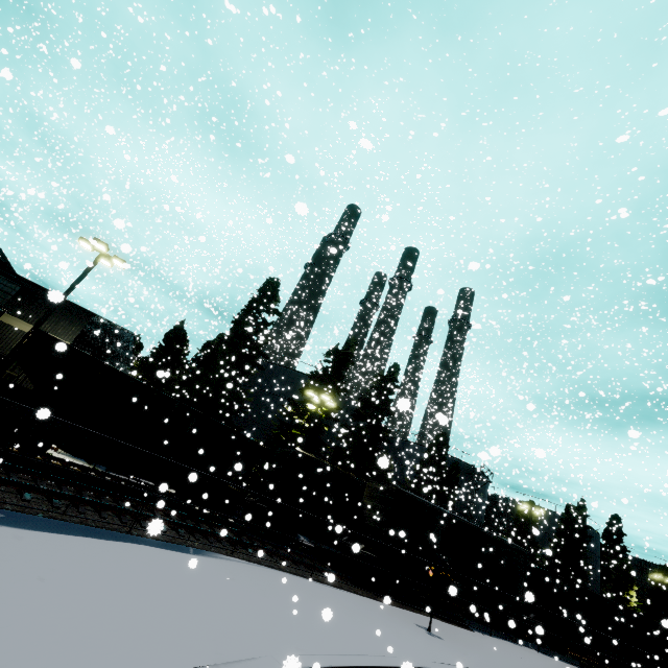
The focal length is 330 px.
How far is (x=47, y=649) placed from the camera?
3.90 metres

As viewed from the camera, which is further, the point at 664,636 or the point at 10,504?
the point at 664,636

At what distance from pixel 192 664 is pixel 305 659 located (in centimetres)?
257

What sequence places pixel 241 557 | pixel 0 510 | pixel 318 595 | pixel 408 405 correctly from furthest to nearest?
pixel 241 557, pixel 318 595, pixel 0 510, pixel 408 405

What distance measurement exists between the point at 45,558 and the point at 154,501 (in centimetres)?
1125

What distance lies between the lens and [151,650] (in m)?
4.70

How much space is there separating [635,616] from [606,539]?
1633 inches

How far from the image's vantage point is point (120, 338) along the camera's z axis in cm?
2895

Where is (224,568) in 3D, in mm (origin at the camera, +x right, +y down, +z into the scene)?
(-3278, 7043, 10039)

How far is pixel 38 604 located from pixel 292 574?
11.1 m

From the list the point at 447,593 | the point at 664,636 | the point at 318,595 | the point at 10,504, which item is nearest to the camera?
the point at 10,504

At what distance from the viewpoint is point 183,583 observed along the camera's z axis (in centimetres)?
752

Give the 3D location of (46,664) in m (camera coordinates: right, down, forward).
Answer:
(-3.17, 3.65, 3.69)

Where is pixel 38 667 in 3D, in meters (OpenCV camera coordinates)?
(-3.19, 3.59, 3.60)

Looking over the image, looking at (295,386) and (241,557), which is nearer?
(241,557)

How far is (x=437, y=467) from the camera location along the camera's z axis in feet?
119

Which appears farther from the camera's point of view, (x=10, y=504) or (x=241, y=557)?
(x=241, y=557)

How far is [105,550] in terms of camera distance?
754cm

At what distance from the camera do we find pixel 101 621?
4.89 metres

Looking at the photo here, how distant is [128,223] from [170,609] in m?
13.3

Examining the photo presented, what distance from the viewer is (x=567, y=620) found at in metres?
21.3

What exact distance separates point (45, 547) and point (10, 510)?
2660 millimetres

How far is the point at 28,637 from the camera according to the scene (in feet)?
13.0
